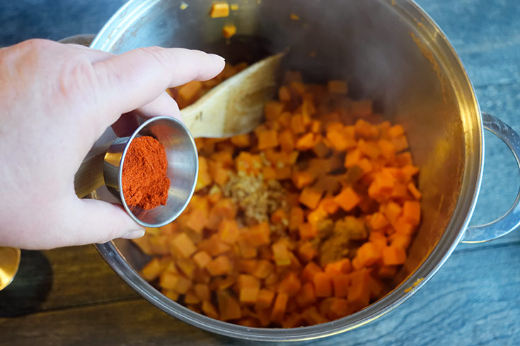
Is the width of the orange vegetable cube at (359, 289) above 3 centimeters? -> No
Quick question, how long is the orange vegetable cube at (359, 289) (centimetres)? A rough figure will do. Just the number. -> 3
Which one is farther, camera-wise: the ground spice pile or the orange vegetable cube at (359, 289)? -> orange vegetable cube
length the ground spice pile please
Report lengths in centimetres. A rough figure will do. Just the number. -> 4
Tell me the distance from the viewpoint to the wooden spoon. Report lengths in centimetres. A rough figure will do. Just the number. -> 42
